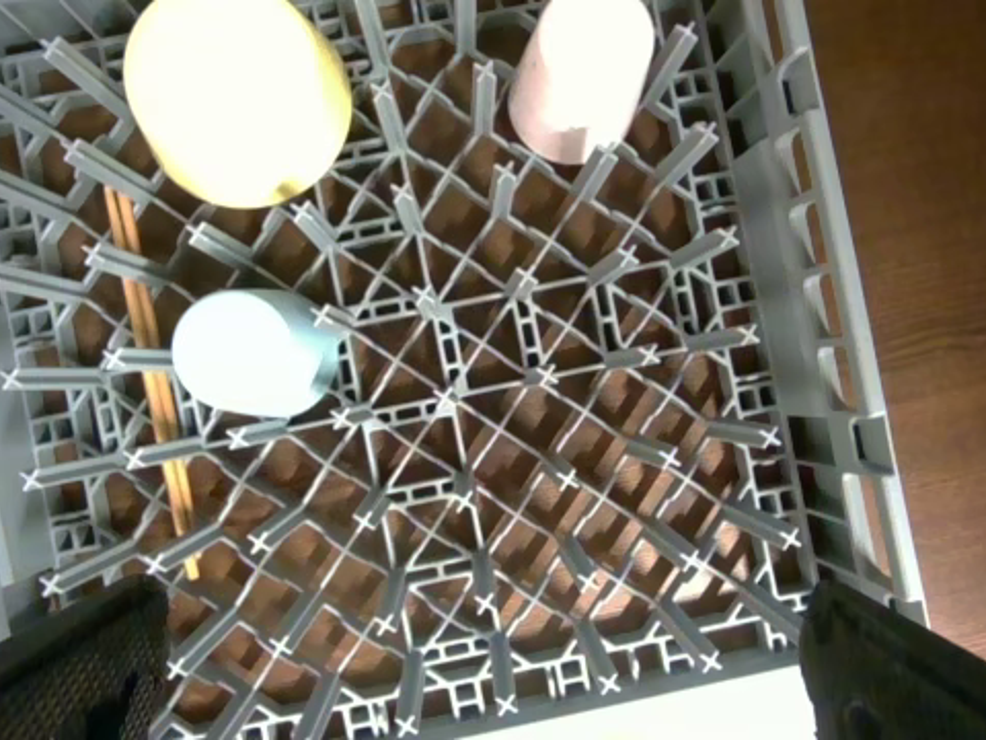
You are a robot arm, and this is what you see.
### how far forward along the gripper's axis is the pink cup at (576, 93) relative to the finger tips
0.291 metres

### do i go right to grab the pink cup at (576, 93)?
yes

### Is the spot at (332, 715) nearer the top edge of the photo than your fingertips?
no

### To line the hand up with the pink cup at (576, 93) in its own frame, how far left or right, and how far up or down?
right 0.046 metres / up 0.058 metres

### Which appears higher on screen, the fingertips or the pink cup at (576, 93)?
the pink cup at (576, 93)

